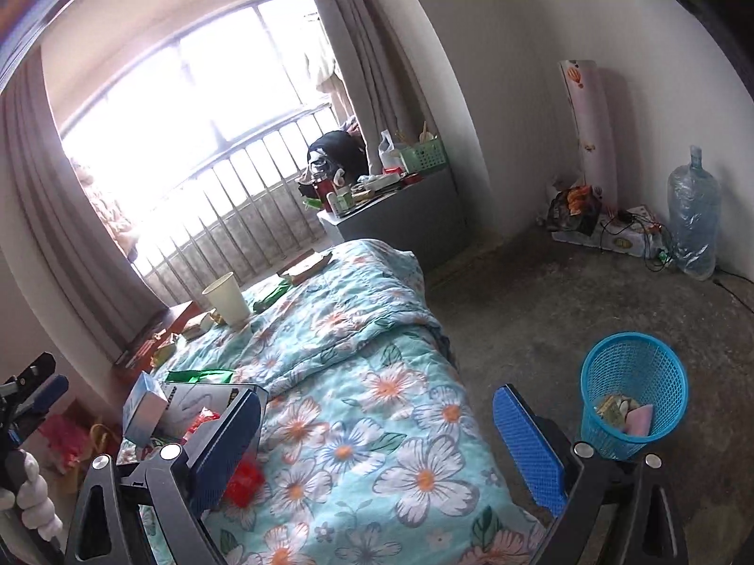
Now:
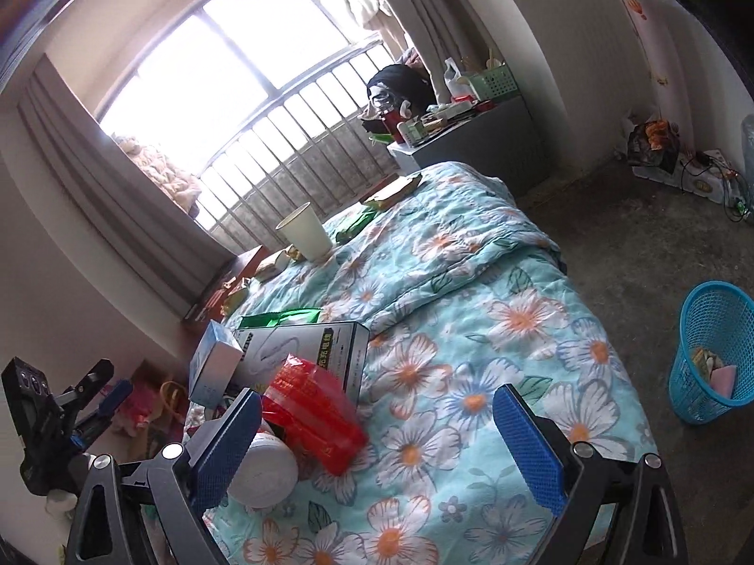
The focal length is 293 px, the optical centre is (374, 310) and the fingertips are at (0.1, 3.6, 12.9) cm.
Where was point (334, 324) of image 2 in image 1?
[242, 385]
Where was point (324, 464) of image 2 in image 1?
[231, 498]
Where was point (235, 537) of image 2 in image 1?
[162, 560]
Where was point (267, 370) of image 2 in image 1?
[186, 419]
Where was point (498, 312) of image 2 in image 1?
[370, 381]
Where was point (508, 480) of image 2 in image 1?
[366, 510]
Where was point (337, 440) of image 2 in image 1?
[240, 479]
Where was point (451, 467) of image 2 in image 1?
[324, 500]
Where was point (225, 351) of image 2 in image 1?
[153, 400]
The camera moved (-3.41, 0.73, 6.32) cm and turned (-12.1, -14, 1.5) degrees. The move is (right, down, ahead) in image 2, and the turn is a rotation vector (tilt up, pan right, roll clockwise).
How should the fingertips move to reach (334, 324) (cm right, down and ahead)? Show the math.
Same point in image 1: (242, 385)
Lens distortion: too large to triangulate
Depth by eye ≈ 26.4 cm
Right of the camera = (x - centre x) · depth / focal length = (334 - 374) · 26.4 / 293 = -3.6 cm
Down from the camera = (y - centre y) · depth / focal length = (324 - 310) · 26.4 / 293 = 1.3 cm
From the fingertips = (right, down, depth) - fingertips = (-3.6, 1.3, 26.4) - (0.1, 3.6, 12.9) = (-3.7, -2.3, 13.5) cm
If I closed now, would that point be between the fingertips? no
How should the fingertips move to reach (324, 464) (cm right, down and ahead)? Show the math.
Same point in image 1: (231, 498)
Lens distortion: too large to triangulate
Depth by eye ≈ 20.9 cm
Right of the camera ≈ -4.0 cm
Down from the camera ≈ 12.3 cm
From the fingertips = (right, down, depth) - fingertips = (-4.0, 12.3, 20.9) - (0.1, 3.6, 12.9) = (-4.1, 8.7, 8.0) cm
If I closed now, would that point be between the fingertips? no
